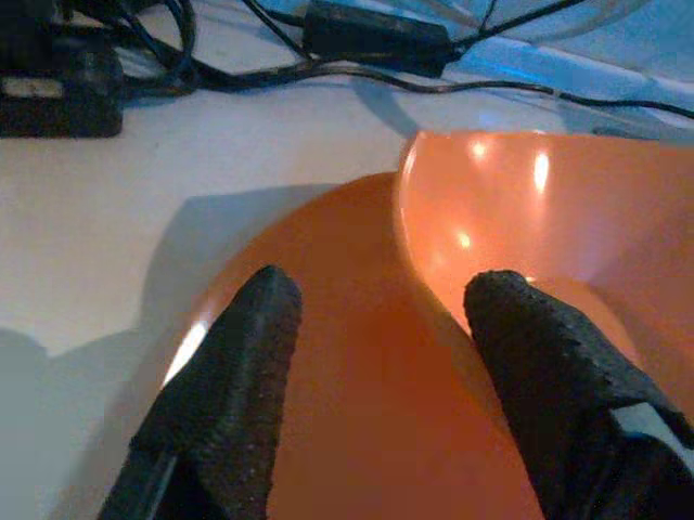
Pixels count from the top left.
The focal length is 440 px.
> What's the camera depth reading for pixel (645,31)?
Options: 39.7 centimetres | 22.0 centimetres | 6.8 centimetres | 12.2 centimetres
39.7 centimetres
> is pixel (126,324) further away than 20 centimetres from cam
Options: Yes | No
No
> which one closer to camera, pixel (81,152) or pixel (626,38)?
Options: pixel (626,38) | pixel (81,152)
pixel (81,152)
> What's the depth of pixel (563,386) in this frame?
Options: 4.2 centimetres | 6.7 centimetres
6.7 centimetres
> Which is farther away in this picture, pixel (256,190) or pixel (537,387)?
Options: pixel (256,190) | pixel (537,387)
pixel (256,190)
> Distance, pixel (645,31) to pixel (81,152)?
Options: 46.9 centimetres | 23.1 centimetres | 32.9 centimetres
46.9 centimetres
